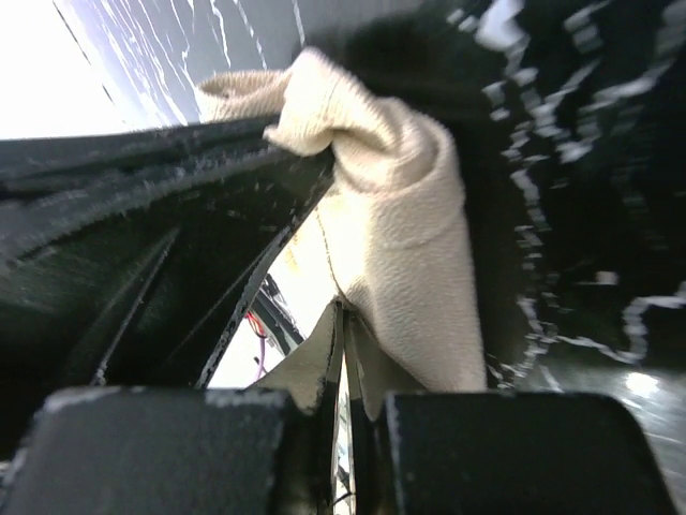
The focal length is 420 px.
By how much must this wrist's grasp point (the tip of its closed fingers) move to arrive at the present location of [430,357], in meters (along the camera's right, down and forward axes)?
(0.022, 0.003, -0.049)

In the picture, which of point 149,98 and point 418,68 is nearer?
point 418,68

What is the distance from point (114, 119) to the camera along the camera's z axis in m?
0.577

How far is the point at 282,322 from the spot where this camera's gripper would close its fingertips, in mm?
279

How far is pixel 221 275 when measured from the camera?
0.286 ft

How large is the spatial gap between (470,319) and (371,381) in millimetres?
29

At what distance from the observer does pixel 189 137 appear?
0.083m

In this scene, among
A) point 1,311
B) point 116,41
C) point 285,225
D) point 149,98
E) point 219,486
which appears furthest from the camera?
point 149,98

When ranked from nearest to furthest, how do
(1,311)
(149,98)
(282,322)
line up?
(1,311) → (149,98) → (282,322)

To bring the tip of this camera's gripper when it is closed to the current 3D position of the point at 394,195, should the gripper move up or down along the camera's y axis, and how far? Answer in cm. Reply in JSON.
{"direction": "up", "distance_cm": 3.1}

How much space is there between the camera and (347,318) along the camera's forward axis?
0.129 meters

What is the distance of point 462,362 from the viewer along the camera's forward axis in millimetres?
102

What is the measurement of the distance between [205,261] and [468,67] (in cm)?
5.8

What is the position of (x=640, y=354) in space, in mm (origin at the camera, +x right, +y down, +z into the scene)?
(48, 15, 67)

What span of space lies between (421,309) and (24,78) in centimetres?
60.1

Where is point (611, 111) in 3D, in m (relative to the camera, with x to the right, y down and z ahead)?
(0.032, -0.018, 0.050)

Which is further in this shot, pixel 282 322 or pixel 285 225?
pixel 282 322

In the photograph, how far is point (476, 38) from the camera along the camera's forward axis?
0.059 meters

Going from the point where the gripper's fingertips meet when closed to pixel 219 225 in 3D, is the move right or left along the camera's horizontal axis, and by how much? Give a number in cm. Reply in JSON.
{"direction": "left", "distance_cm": 2.3}

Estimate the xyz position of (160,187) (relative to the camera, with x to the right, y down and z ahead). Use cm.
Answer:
(-3.2, -1.3, 7.2)

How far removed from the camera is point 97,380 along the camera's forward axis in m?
0.081

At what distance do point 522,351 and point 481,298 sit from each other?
0.015 meters

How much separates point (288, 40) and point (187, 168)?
0.044 m

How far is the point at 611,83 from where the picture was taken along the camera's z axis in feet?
0.157

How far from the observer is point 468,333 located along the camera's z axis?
98mm

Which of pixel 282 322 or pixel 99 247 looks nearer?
pixel 99 247

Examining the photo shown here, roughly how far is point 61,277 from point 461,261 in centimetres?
7.3
